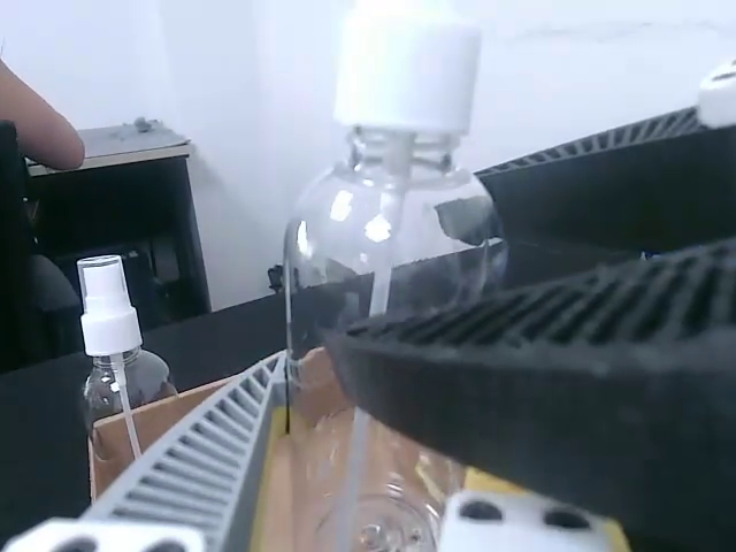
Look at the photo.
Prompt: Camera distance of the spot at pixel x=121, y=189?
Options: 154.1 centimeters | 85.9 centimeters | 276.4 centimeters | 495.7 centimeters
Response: 154.1 centimeters

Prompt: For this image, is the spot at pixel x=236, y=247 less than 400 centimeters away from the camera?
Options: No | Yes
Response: Yes

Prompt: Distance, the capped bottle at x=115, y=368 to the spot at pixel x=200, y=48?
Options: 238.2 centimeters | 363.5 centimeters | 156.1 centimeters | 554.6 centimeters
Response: 156.1 centimeters

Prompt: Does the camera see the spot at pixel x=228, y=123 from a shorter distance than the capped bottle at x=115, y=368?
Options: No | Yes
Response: No

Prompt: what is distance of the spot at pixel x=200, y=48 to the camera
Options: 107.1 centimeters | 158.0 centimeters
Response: 158.0 centimeters

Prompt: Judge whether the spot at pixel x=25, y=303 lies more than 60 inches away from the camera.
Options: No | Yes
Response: No

